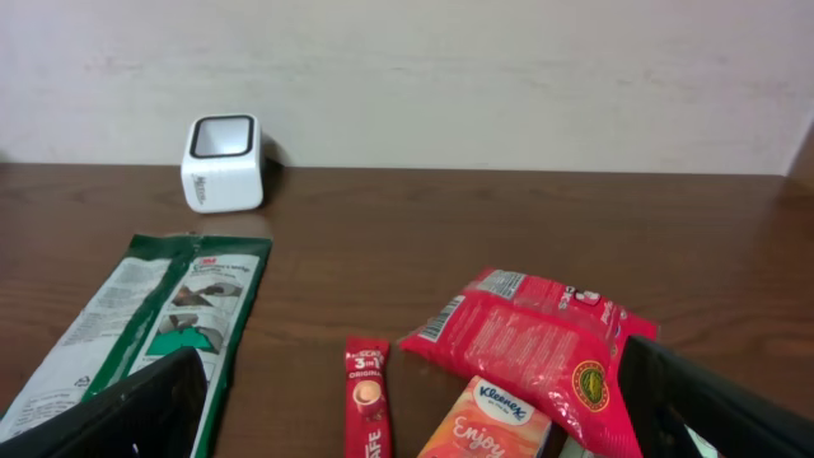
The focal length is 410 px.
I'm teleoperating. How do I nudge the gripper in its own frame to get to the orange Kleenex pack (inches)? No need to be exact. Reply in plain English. That's 2 inches right, 5 inches down and 4 inches forward.
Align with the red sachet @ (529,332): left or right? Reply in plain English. right
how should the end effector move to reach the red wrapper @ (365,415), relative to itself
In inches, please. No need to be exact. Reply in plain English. About 1 inch left, 6 inches down and 4 inches forward.
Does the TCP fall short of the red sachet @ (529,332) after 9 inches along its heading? no
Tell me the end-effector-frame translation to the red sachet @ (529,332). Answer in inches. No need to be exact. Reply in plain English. Measured from the fingertips in the gripper's frame, the red sachet @ (529,332) lies 3 inches right, 4 inches down and 6 inches forward.
